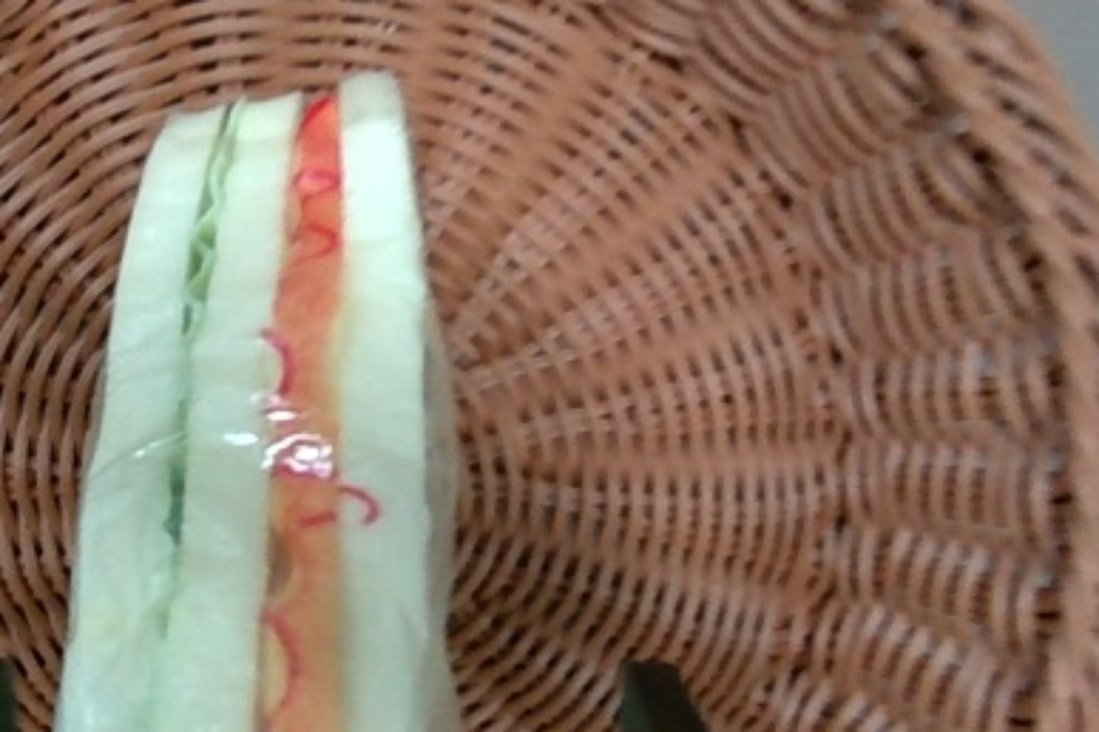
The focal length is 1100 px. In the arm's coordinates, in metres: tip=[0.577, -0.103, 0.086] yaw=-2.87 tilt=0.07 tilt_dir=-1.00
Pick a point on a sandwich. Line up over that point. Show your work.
Sandwich: at (259, 574)
Going straight down, the gripper lands at: (326, 684)
Gap right in the image ≈ -0.007 m
Gap up in the image ≈ 0.023 m
Image right, in the arm's axes = (cos(yaw), sin(yaw)) = (cos(-2.87), sin(-2.87)) = (-0.963, -0.268)
Image up, in the arm's axes = (-sin(yaw), cos(yaw)) = (0.268, -0.963)
Move = gap right * image right + gap up * image up = -0.007 * (-0.963, -0.268) + 0.023 * (0.268, -0.963) = (0.013, -0.020) m
Target = tip + move = (0.577, -0.103) + (0.013, -0.020) = (0.590, -0.123) m
Length of the move = sqrt(0.013^2 + (-0.020)^2) = 0.024 m
Already lined up (within 0.02 m)? 0.024 >= 0.02, so no
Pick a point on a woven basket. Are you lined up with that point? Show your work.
Woven basket: at (773, 347)
Going straight down, the gripper lands at: (326, 684)
Gap right in the image ≈ 0.087 m
Gap up in the image ≈ 0.042 m
Image right, in the arm's axes = (cos(yaw), sin(yaw)) = (cos(-2.87), sin(-2.87)) = (-0.963, -0.268)
Image up, in the arm's axes = (-sin(yaw), cos(yaw)) = (0.268, -0.963)
Move = gap right * image right + gap up * image up = 0.087 * (-0.963, -0.268) + 0.042 * (0.268, -0.963) = (-0.073, -0.064) m
Target = tip + move = (0.577, -0.103) + (-0.073, -0.064) = (0.504, -0.167) m
Length of the move = sqrt((-0.073)^2 + (-0.064)^2) = 0.097 m
Lined up (within 0.02 m)? 0.097 >= 0.02, so no
